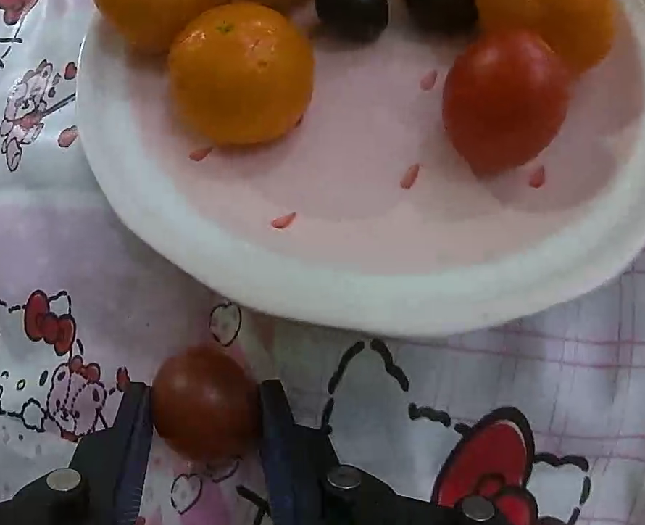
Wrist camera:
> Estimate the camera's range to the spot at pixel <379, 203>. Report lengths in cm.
around 12.0cm
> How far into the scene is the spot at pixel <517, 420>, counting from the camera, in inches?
around 4.0in
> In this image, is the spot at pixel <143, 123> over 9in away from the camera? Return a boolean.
false
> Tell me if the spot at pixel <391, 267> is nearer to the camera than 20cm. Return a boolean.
true
